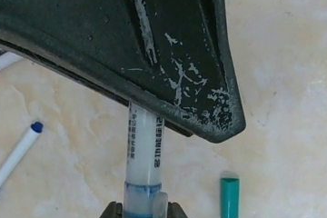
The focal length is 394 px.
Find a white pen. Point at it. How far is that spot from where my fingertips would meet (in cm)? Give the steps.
Where the fingertips would meet: pixel (145, 214), depth ≈ 14.9 cm
White pen: pixel (145, 147), depth ≈ 11.8 cm
Ahead = object depth − fingertip depth = 11.8 − 14.9 = -3.1 cm
Right of the fingertips ≈ 0.0 cm
Down from the fingertips ≈ -2.4 cm
Total distance = √(ahead² + right² + down²) = √((-3.1)² + 0.0² + (-2.4)²) = 3.9 cm
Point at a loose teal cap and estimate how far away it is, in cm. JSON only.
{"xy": [230, 199], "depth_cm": 26.6}
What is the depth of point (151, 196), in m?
0.120
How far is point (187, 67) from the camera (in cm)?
11.0
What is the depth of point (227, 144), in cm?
26.7
